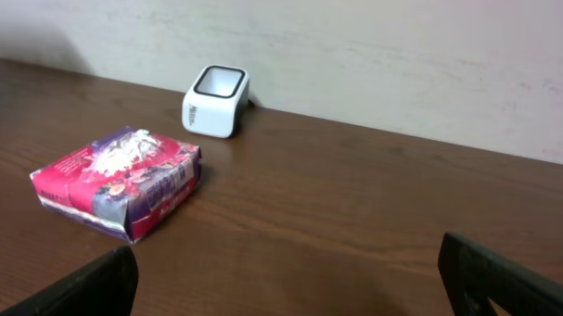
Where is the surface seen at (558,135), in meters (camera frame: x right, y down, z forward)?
(0.491, -0.039, 0.529)

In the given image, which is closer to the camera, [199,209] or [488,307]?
[488,307]

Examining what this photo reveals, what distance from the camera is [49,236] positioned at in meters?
0.293

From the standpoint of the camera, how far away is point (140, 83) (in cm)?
65.8

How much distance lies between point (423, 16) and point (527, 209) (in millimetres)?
329

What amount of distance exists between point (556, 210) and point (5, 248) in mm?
666

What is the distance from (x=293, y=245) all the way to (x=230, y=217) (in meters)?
0.079

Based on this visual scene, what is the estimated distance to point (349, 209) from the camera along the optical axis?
0.379m

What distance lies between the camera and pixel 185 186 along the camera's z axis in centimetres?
34.5

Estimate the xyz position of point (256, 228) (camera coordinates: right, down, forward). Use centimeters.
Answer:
(-2.8, 7.8, 33.4)

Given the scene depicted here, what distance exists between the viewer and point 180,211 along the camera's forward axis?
343 mm

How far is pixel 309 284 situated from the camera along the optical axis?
0.918 ft

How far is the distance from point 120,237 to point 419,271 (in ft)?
0.996

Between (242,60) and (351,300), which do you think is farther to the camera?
(242,60)

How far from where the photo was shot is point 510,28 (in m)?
0.466

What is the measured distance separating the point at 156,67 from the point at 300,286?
0.546 metres

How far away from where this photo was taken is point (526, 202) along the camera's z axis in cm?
43.6

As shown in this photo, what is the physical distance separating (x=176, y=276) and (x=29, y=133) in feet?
1.178

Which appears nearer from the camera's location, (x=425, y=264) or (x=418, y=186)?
(x=425, y=264)

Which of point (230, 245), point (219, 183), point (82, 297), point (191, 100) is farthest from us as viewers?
point (191, 100)

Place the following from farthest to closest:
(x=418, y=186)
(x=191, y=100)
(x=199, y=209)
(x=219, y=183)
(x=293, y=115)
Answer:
1. (x=293, y=115)
2. (x=191, y=100)
3. (x=418, y=186)
4. (x=219, y=183)
5. (x=199, y=209)

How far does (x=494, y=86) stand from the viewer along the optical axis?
51.1 centimetres

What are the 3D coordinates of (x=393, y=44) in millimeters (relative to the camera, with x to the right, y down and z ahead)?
(192, -194, 512)
